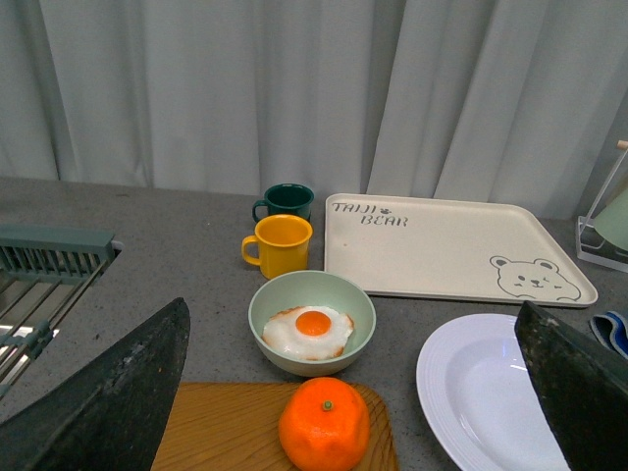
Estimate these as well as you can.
- gap fingertips the orange at 324,421 (centimetres): 22.6
- lateral correction for the wooden board at 221,427: left
- TCP aim correction toward the plate at 478,399 (centimetres; use signs: + is right and down): (15.5, 26.6)
- vertical TCP jog to the wooden board at 221,427 in wrist frame (centimetres; use signs: + is down): 24.7
- side offset from the jaws to the green bowl at 308,287 (centimetres; count right as positive): -1.5
